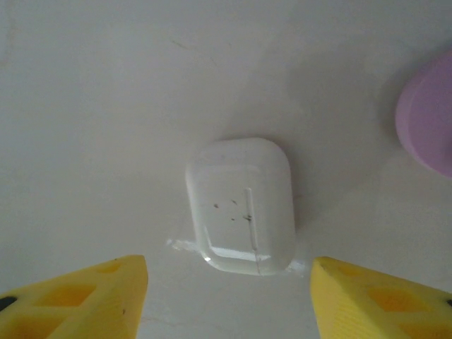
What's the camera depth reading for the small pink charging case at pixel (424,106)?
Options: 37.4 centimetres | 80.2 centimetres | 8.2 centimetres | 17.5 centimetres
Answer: 8.2 centimetres
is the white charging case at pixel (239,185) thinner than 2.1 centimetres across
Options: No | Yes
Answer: No
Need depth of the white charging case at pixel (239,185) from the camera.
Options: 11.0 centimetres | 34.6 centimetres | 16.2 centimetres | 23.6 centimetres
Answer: 11.0 centimetres
